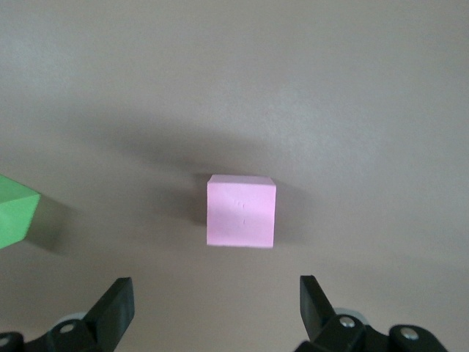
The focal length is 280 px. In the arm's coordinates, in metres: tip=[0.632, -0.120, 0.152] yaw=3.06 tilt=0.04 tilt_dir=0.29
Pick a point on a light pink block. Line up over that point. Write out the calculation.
Light pink block: pixel (241, 210)
Where the gripper would land: (227, 226)
Offset right in the image ≈ 0.013 m
Offset up in the image ≈ 0.015 m
Image right, in the arm's axes = (cos(yaw), sin(yaw)) = (cos(3.06), sin(3.06)) = (-0.997, 0.082)
Image up, in the arm's axes = (-sin(yaw), cos(yaw)) = (-0.082, -0.997)
Move = offset right · image right + offset up · image up = 0.013 · (-0.997, 0.082) + 0.015 · (-0.082, -0.997) = (-0.014, -0.014) m
New position = tip + move = (0.632, -0.120) + (-0.014, -0.014) = (0.618, -0.134) m
Distance to move = √((-0.014)² + (-0.014)²) = 0.01980 m
Already lined up (within 0.02 m)? 0.01980 < 0.02, so yes
